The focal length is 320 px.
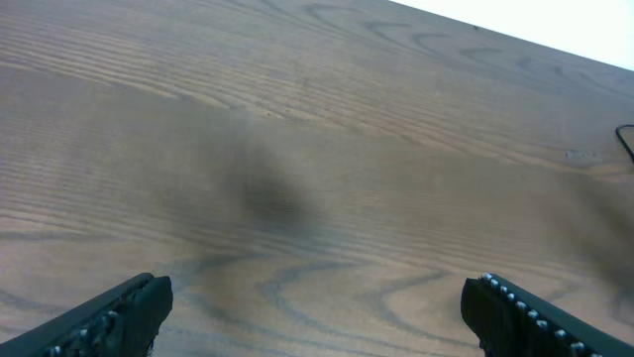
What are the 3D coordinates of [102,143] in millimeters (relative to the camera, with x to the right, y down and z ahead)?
(-235, -39, 345)

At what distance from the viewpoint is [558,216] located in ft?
1.528

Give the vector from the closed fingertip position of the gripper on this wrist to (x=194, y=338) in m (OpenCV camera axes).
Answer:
(-0.109, 0.108, 0.188)

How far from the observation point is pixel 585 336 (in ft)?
0.199

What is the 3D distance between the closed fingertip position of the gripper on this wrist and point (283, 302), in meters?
0.240

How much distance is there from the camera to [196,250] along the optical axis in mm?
318

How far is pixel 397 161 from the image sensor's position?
43.9cm

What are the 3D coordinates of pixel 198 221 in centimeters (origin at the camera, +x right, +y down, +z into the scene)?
(-12.5, 4.4, 33.2)

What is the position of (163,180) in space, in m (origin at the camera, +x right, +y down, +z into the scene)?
(-0.166, 0.002, 0.343)

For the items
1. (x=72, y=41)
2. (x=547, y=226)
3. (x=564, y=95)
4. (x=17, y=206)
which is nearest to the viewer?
(x=17, y=206)

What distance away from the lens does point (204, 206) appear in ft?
1.119

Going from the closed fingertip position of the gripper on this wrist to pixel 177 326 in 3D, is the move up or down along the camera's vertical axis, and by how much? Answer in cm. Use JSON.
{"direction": "down", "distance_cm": 9.7}

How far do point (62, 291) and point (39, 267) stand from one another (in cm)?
3.1

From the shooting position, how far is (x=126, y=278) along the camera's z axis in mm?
291

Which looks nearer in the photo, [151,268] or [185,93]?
[151,268]

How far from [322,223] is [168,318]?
0.176m

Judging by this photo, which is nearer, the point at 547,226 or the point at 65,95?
the point at 65,95

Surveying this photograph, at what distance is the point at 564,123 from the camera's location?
58.1cm

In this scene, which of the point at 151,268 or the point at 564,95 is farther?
the point at 564,95

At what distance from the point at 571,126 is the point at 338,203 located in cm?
49.8

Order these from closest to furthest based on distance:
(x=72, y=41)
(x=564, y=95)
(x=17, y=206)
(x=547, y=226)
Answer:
(x=17, y=206) < (x=72, y=41) < (x=547, y=226) < (x=564, y=95)

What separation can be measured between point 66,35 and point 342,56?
0.372 meters

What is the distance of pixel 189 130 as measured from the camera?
0.380 m

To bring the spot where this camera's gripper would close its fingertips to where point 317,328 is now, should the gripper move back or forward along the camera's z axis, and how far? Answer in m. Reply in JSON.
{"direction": "forward", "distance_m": 0.217}

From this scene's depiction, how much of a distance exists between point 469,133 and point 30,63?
23.12 inches

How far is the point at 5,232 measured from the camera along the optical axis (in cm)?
28.4

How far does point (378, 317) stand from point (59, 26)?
1.707 ft
